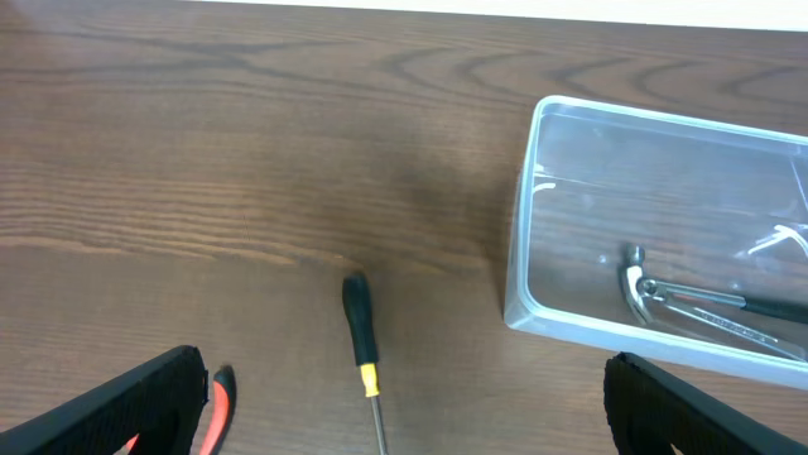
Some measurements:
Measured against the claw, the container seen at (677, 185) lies right.
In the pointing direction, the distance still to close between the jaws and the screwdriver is 22.6 cm.
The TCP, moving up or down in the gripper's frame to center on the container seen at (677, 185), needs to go 6.8 cm down.
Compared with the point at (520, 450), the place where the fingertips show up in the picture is higher.
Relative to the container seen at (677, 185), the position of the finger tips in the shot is lower.
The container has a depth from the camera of 40.6 cm.
